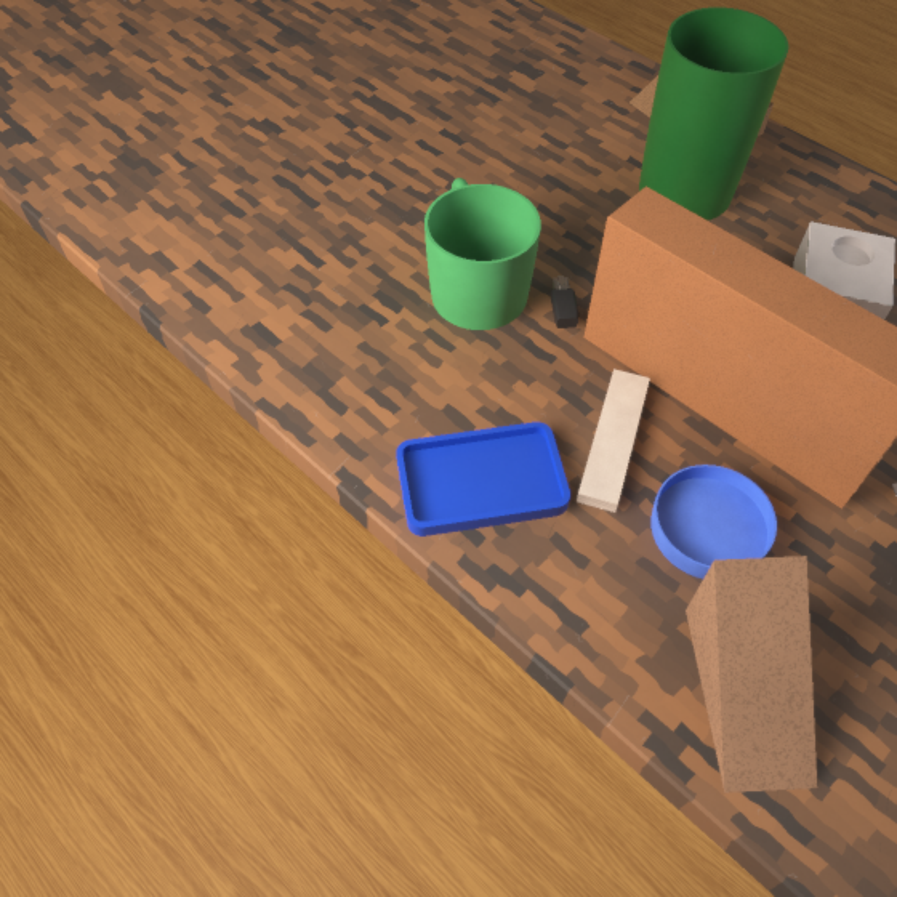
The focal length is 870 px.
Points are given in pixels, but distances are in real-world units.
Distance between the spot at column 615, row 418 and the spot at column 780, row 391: 11.1 cm
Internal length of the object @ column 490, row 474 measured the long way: 10.1 cm
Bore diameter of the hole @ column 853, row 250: 3.2 cm
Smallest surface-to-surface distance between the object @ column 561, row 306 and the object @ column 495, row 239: 1.7 cm
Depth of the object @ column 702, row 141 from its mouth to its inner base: 13.4 cm
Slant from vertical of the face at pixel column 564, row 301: 89°
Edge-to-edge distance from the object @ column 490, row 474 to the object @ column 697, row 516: 5.5 cm
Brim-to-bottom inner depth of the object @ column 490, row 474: 0.8 cm
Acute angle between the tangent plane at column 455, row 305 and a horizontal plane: 86°
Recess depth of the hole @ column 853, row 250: 0.8 cm
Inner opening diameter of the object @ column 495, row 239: 8.0 cm
